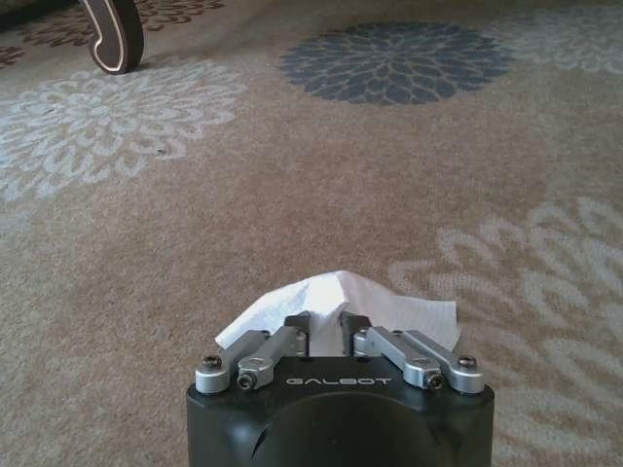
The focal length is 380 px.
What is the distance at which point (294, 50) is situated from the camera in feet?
2.277

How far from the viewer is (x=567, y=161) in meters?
0.384

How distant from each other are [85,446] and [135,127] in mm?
423

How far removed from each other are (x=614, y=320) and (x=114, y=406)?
339 mm

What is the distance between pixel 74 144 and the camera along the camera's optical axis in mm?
513

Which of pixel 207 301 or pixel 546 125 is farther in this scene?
pixel 546 125

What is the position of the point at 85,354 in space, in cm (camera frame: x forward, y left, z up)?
(27.6, 16.2, -8.7)

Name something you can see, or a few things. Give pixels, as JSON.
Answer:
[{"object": "white tissue", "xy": [336, 296]}]

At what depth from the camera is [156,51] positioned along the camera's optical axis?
2.521ft

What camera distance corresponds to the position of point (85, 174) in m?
0.454

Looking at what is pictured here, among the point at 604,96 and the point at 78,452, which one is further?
the point at 604,96

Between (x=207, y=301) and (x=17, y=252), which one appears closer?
(x=207, y=301)

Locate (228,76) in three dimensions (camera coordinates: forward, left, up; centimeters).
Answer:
(63.4, 13.2, 26.8)

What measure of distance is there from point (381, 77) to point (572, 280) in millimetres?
411

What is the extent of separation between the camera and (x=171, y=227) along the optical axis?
368mm

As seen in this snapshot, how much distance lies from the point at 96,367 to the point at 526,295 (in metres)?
0.313

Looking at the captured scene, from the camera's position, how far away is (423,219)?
34.4 centimetres

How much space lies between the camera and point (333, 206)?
0.369 m
